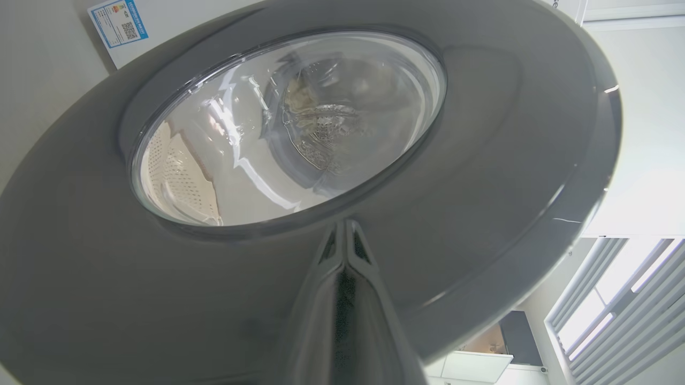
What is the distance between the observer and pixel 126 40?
0.501 metres

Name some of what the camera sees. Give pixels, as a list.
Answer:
- door [481, 176]

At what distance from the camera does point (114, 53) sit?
0.512 meters

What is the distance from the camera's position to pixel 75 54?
452mm

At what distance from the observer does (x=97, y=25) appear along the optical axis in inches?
19.29

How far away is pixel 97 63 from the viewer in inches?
19.18

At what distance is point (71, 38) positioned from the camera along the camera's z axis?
17.61 inches
